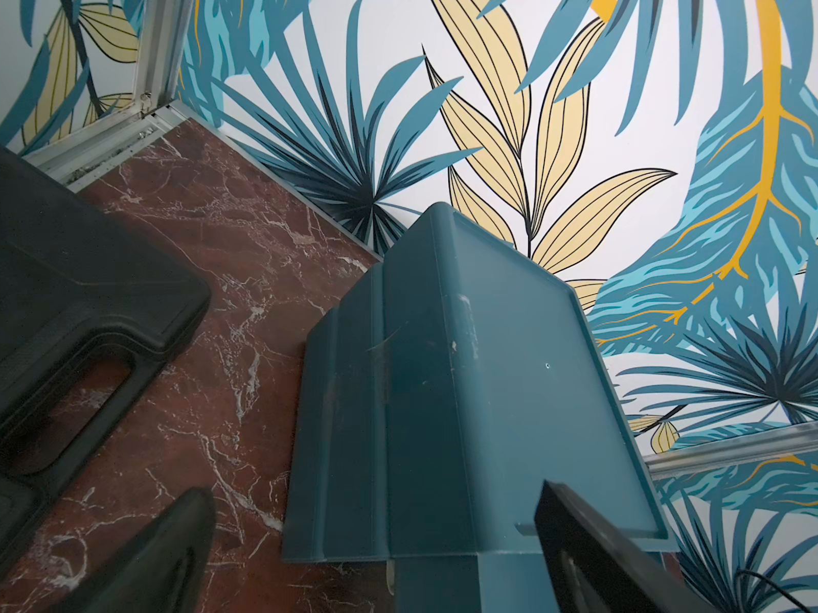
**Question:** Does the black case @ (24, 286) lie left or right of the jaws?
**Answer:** left

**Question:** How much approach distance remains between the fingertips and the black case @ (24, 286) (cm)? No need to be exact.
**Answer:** 14

